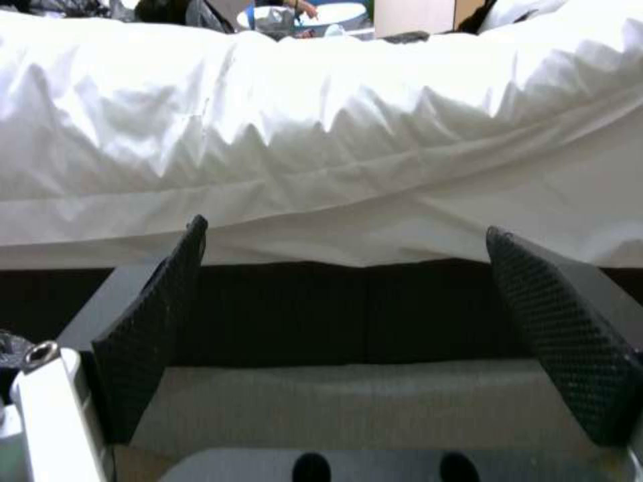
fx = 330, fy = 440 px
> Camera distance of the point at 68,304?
43.5 cm
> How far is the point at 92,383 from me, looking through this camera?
7.1 cm
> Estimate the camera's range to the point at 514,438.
54.8 cm
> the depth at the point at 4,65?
34.9 cm
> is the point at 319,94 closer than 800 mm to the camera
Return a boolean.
True
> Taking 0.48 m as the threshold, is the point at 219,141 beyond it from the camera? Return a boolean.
False
